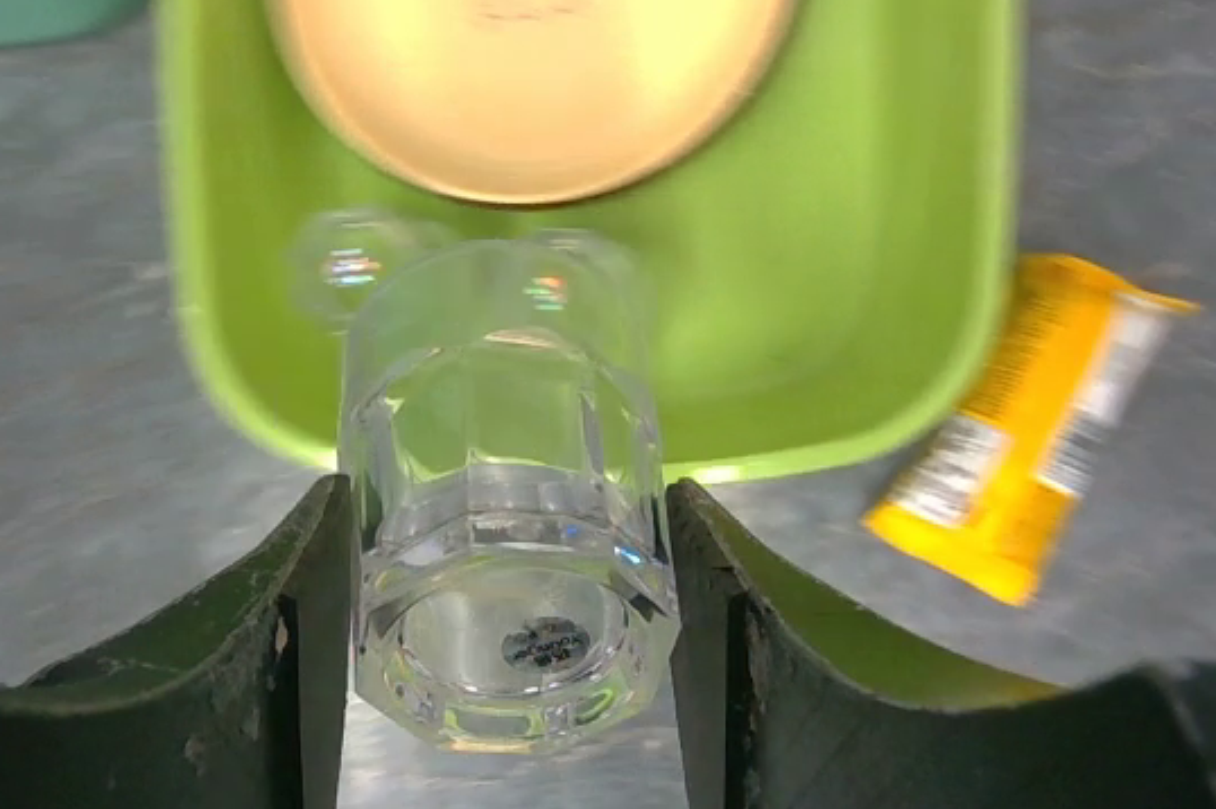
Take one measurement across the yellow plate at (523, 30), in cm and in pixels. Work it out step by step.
True span ≈ 19.4 cm
Edge pixels: (274, 27), (783, 27)
Span in the image = 783 - 274 = 509 px
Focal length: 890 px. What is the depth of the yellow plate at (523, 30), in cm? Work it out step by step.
Depth = focal length * true span / span in the image = 890 * 19.4 / 509 = 33.9 cm
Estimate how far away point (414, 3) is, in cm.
36.1
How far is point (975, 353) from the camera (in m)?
0.278
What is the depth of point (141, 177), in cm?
39.9
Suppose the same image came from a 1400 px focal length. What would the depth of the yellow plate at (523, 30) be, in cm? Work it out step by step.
Depth = focal length * true span / span in the image = 1400 * 19.4 / 509 = 53.4 cm
